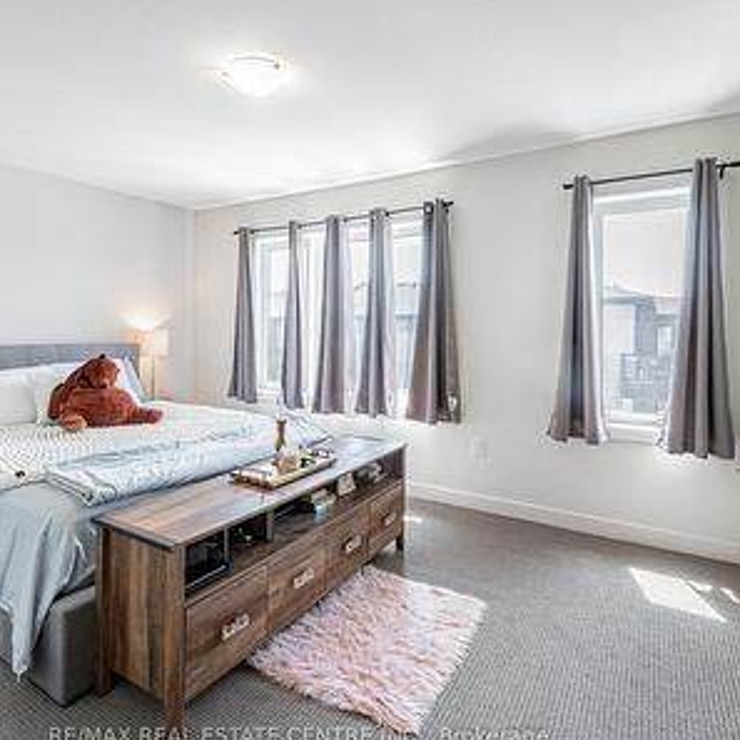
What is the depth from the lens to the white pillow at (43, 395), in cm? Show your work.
Opposite edges: (53, 366), (34, 422)
Actual span across the view ≈ 36.5 cm
Span in the image = sqrt((53 - 34)^2 + (422 - 366)^2) = 59 px
Focal length ≈ 550 px
Distance = focal length * actual span / span in the image = 550 * 36.5 / 59 = 340.3 cm
